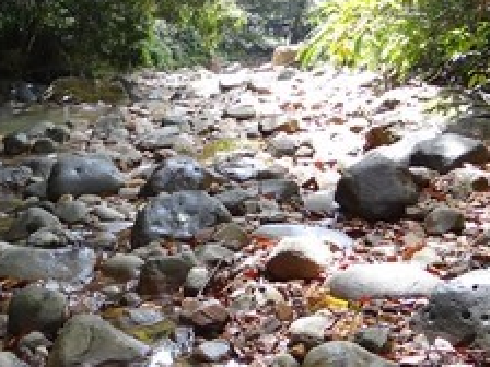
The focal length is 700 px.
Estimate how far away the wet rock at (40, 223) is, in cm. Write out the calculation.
Endpoints: (10, 229), (62, 224)
Actual size ≈ 32.4 cm
Size in the image = √((62 − 10)² + (229 − 224)²) = 52 px
Distance from the camera = focal length × actual size / size in the image = 700 × 32.4 / 52 = 436.2 cm
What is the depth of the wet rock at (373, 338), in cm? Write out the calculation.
Endpoints: (354, 340), (392, 340)
Actual size ≈ 13.1 cm
Size in the image = 392 − 354 = 38 px
Distance from the camera = focal length × actual size / size in the image = 700 × 13.1 / 38 = 241.3 cm
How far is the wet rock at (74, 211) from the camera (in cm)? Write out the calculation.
Endpoints: (54, 209), (89, 210)
Actual size ≈ 23.4 cm
Size in the image = √((89 − 54)² + (210 − 209)²) = 35 px
Distance from the camera = focal length × actual size / size in the image = 700 × 23.4 / 35 = 468.0 cm
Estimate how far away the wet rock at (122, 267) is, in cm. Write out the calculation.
Endpoints: (99, 264), (143, 264)
Actual size ≈ 22.5 cm
Size in the image = 143 − 99 = 44 px
Distance from the camera = focal length × actual size / size in the image = 700 × 22.5 / 44 = 358.0 cm
